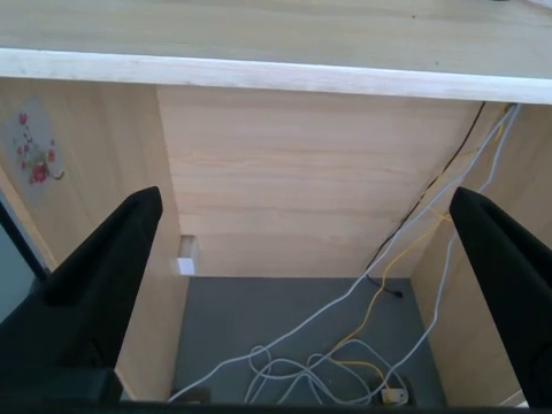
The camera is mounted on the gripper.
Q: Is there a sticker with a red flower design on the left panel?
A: Yes, there is a sticker with red flowers on the left panel.
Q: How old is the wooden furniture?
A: Can't tell from the photo.
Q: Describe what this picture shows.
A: Two black gripper fingers frame a view under a light wooden surface, where white, yellow and black cables hang down to a dark grey floor between wooden panels.
Q: What is the distance between the camera and the counter located at column 259, row 40? Use inches.
A: Depth: 9 inches.
